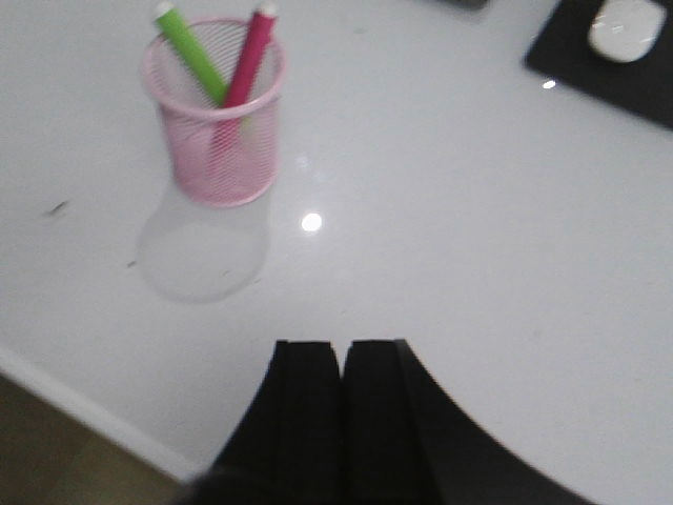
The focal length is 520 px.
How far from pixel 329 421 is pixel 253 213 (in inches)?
12.31

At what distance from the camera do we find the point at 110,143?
16.25 inches

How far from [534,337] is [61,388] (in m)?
0.307

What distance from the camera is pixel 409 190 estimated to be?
0.415m

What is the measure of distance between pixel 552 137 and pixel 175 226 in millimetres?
329

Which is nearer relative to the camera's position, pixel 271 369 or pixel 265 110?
pixel 271 369

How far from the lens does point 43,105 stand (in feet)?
1.400

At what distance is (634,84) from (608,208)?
0.521 ft

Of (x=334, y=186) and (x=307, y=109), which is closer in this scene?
(x=334, y=186)

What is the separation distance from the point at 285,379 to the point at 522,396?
0.282 m

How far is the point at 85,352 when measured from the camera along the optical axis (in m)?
0.327

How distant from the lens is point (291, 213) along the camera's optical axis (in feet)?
1.291

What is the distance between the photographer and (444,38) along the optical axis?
51.4 centimetres

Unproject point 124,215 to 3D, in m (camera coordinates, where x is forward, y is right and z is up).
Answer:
(0.380, -0.152, 0.018)

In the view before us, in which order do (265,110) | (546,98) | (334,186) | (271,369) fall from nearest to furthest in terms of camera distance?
(271,369)
(265,110)
(334,186)
(546,98)

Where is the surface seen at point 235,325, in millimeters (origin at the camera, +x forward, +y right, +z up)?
(345, -65, -57)

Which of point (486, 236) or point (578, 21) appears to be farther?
point (578, 21)

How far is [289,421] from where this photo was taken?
8.7cm

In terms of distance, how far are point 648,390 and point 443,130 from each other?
0.249 metres

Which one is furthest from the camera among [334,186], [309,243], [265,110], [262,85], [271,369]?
[334,186]

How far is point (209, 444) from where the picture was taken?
1.004ft

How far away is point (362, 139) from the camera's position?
17.27 inches

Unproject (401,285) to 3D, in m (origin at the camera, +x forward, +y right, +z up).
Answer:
(0.371, 0.049, -0.032)
